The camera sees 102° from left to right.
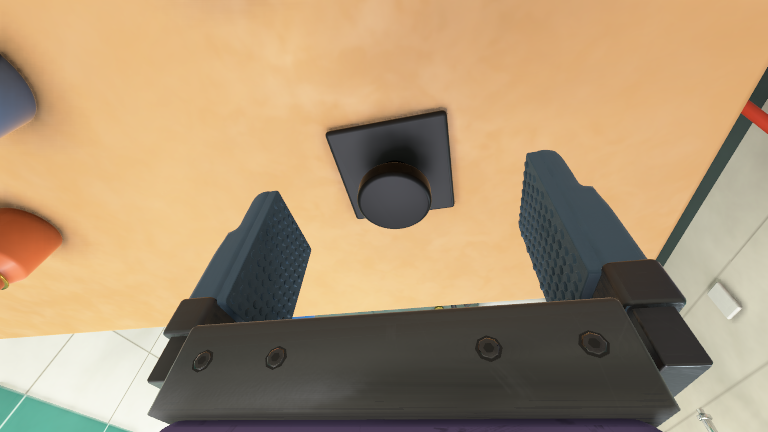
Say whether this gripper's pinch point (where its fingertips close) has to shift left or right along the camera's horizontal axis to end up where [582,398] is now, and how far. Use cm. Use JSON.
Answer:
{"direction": "right", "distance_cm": 2.4}

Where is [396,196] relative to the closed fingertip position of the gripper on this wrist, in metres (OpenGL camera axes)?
(0.003, 0.014, -0.137)

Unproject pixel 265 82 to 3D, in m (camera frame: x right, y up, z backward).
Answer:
(-0.098, 0.111, -0.259)

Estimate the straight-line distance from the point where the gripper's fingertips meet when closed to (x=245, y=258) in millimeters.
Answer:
63

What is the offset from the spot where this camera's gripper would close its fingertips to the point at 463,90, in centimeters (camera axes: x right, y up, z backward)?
(5.8, 10.0, -12.5)

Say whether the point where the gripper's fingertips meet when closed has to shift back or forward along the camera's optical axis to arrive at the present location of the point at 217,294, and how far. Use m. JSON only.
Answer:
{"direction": "back", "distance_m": 0.039}

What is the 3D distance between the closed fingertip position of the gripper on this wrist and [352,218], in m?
0.235

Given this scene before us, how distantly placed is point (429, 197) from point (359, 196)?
0.198 feet

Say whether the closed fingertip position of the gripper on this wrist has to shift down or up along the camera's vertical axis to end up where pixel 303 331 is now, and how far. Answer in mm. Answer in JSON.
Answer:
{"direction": "down", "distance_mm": 29}

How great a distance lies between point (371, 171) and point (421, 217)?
6.2 cm

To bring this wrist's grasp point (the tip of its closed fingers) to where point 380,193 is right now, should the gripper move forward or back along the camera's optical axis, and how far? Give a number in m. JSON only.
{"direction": "forward", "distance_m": 0.135}

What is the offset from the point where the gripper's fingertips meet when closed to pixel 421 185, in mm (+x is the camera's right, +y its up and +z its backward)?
(24, 22, -128)

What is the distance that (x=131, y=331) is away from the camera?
1223 mm

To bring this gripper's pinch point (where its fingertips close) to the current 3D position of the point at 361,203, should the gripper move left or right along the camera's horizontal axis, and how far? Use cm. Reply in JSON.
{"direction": "left", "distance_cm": 2.7}

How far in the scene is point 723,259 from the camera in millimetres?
1226

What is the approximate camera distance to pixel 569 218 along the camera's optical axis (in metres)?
0.085

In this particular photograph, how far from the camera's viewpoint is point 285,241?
126 millimetres

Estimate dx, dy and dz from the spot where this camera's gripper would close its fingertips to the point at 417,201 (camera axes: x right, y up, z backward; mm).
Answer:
(22, 9, -140)

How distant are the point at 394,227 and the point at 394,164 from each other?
0.206 ft

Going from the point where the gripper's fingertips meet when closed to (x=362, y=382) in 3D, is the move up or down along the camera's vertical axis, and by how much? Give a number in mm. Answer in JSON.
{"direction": "down", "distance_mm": 34}
